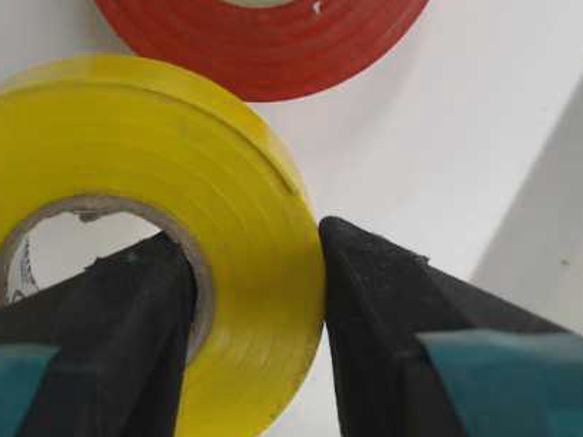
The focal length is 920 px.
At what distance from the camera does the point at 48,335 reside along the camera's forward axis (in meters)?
0.10

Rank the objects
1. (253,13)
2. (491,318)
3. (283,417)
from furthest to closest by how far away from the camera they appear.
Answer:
(283,417), (253,13), (491,318)

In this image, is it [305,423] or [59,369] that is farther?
[305,423]

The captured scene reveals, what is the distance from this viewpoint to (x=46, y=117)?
0.12m

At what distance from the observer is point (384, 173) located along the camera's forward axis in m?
0.21

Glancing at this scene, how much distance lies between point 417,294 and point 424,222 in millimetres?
104

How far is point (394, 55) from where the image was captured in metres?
0.20

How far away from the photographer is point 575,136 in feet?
0.68

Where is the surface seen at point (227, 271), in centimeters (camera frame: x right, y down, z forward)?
(-0.9, 0.8, 13.3)

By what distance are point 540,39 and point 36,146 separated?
0.403 feet

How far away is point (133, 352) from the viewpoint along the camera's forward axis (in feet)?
0.33

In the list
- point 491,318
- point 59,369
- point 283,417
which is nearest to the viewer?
point 59,369

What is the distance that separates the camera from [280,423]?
228 millimetres

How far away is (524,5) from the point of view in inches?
7.94

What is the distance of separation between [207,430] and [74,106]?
55mm

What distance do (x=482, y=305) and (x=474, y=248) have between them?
102mm

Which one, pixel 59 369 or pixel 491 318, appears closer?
pixel 59 369

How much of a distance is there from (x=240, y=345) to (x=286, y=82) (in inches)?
2.66

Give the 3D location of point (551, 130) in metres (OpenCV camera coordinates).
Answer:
(0.058, -0.020, 0.208)

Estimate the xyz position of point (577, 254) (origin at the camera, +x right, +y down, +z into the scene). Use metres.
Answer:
(0.065, 0.008, 0.213)

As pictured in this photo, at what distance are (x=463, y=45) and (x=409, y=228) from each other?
0.142 feet

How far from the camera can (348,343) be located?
0.12 metres

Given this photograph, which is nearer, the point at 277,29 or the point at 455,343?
the point at 455,343
